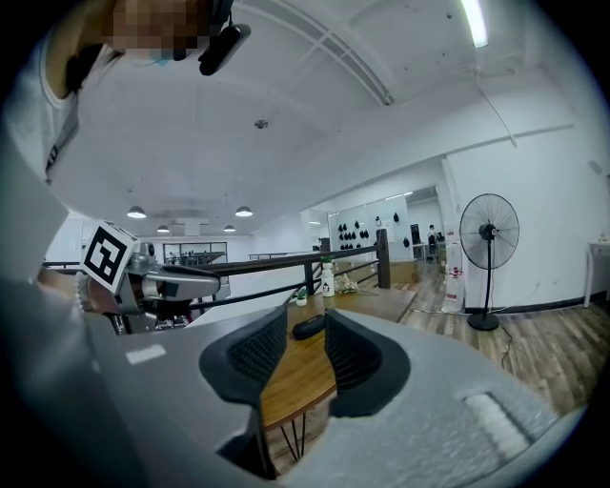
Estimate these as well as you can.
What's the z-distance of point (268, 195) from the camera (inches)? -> 185.8 inches
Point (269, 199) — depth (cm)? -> 468.4 centimetres
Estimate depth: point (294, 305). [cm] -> 81.3 centimetres
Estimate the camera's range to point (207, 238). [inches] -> 205.3 inches
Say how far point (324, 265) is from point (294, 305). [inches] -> 12.7 inches
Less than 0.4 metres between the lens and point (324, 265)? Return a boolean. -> false
